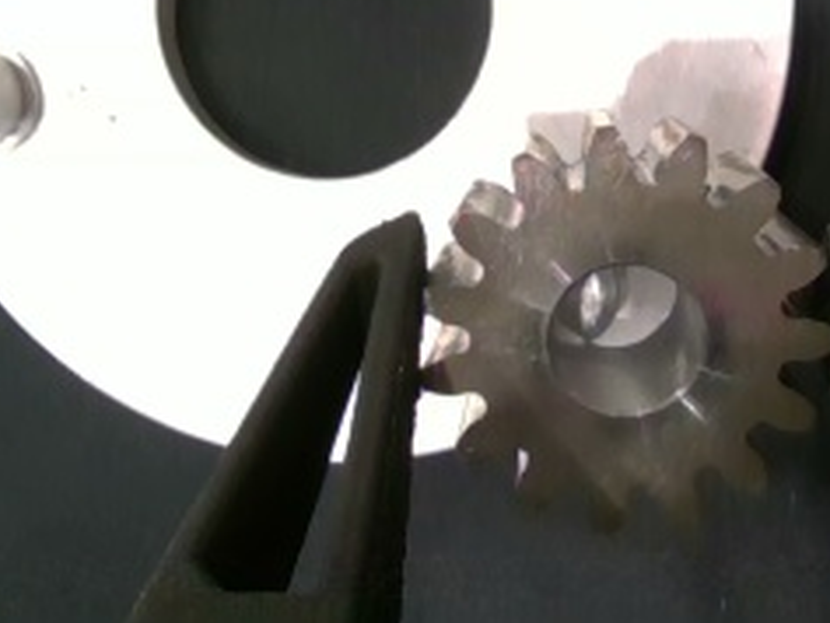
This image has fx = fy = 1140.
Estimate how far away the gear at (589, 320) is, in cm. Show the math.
True span ≈ 3.6 cm
Opposite edges: (443, 320), (807, 320)
Apparent span = 807 - 443 = 364 px
Depth = focal length * true span / apparent span = 1140 * 3.6 / 364 = 11.3 cm
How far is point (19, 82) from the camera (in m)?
0.17
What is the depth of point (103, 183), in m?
0.17
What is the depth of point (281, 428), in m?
0.09
